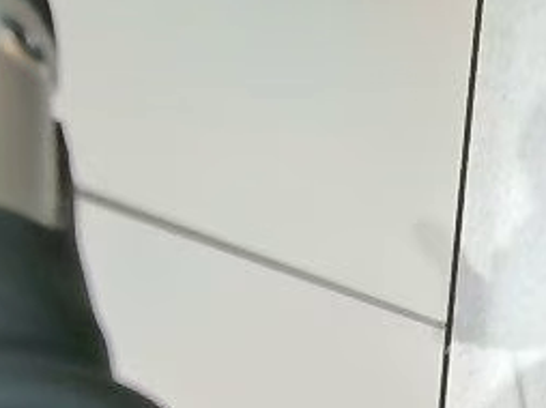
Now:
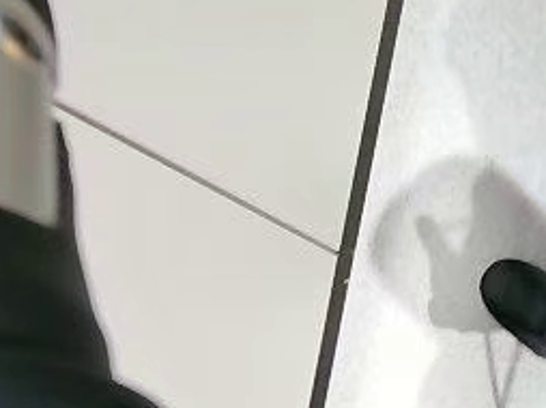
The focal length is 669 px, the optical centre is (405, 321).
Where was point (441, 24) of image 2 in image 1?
[521, 74]
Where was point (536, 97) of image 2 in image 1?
out of view
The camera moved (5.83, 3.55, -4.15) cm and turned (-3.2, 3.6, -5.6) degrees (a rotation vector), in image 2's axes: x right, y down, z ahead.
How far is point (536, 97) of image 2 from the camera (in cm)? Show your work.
In image 1: out of view, so can't triangulate
Depth ≈ 66.9 cm
